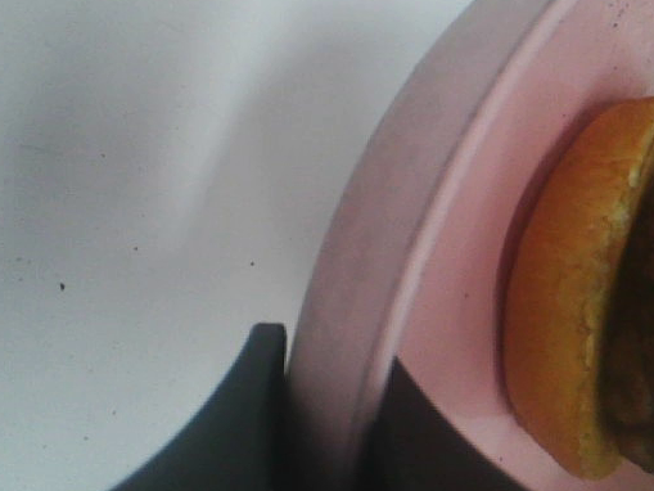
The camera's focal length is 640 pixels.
the round burger at x=603, y=305 distance from viewpoint ... 13 cm
the spot at pixel x=249, y=64 depth ... 21 cm
the spot at pixel x=310, y=7 or the spot at pixel x=487, y=288 nearer camera ... the spot at pixel x=487, y=288
nearer to lens (the spot at pixel x=122, y=388 / the spot at pixel x=425, y=140) ... the spot at pixel x=425, y=140
distance camera to the spot at pixel x=613, y=333 ... 13 cm
